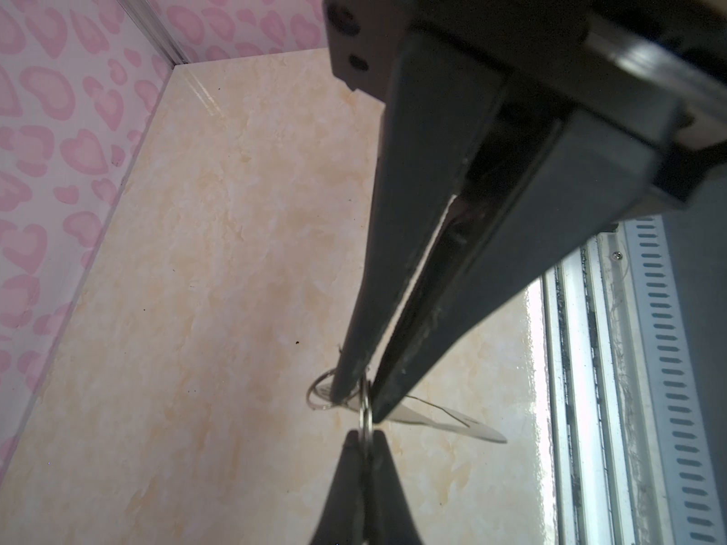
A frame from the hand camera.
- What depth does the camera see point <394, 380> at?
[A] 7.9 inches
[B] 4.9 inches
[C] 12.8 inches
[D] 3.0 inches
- D
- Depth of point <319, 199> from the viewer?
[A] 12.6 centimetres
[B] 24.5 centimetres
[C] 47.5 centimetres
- C
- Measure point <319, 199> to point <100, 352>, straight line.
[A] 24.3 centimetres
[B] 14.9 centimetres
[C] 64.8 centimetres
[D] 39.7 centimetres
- D
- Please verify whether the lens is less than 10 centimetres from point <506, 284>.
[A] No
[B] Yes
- B
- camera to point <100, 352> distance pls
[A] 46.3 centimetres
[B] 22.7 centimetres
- A
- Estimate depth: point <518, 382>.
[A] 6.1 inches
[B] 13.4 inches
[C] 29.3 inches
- B
